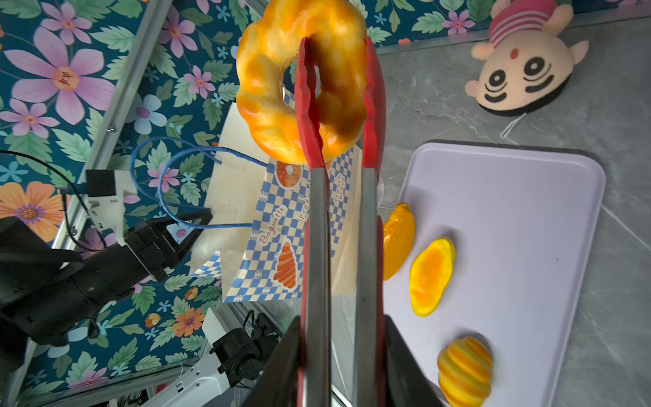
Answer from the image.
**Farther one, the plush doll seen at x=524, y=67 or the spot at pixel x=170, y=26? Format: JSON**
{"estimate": "spot at pixel x=170, y=26"}

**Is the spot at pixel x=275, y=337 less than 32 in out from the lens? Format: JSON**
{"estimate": true}

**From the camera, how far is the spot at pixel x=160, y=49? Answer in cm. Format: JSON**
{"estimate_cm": 51.9}

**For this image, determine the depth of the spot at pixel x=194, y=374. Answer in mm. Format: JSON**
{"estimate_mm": 420}

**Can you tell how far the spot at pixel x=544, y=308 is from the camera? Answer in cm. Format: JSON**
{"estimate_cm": 30.8}

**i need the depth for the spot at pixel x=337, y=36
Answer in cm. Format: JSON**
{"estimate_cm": 11.8}

